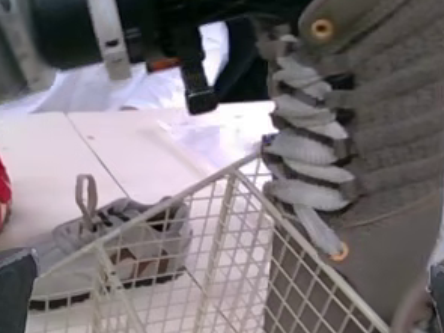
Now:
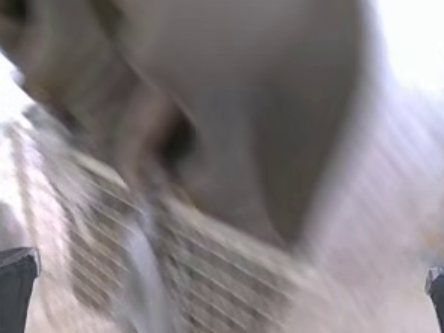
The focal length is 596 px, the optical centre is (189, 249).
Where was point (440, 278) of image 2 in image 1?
on the gripper
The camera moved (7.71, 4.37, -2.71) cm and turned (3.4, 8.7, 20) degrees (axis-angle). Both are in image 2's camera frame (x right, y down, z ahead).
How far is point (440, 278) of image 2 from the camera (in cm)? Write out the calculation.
Match in image 1: it moves with the camera, so can't triangulate
Depth ≈ 10.0 cm
